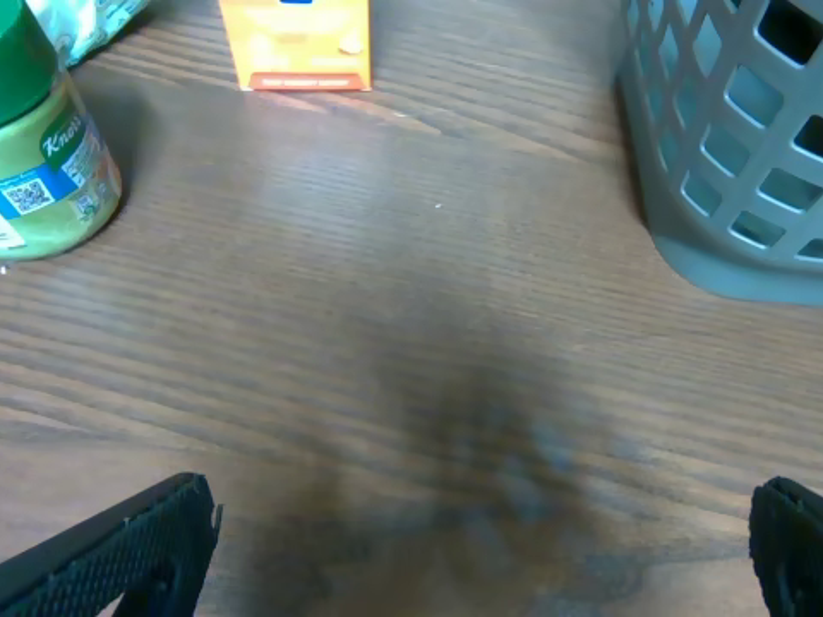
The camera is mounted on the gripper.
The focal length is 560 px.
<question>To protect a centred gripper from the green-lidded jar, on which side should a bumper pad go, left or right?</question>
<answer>left</answer>
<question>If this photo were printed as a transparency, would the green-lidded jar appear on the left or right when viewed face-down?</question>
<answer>right</answer>
